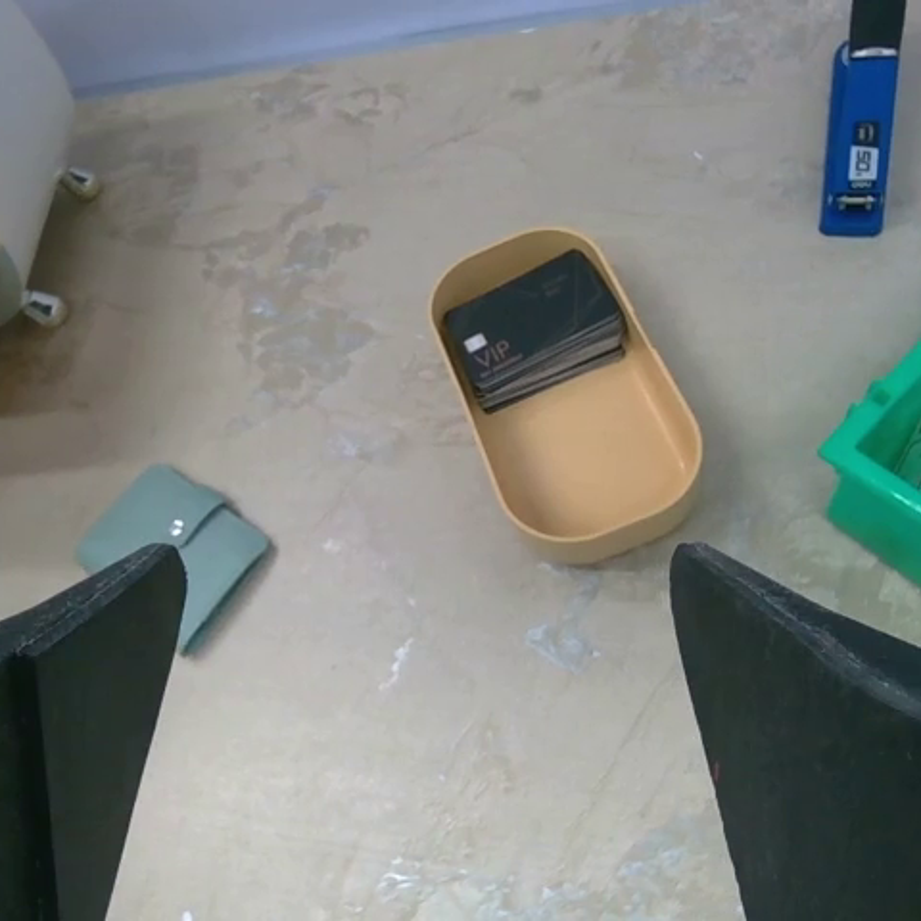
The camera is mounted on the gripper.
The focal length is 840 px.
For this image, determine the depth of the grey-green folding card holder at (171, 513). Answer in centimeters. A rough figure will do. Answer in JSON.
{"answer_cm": 49}
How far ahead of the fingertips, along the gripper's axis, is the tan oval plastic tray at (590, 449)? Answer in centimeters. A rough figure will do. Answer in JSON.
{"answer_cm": 21}
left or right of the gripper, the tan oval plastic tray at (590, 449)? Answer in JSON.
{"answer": "right"}
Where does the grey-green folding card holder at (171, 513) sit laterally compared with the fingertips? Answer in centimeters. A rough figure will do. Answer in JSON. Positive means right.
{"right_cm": -15}
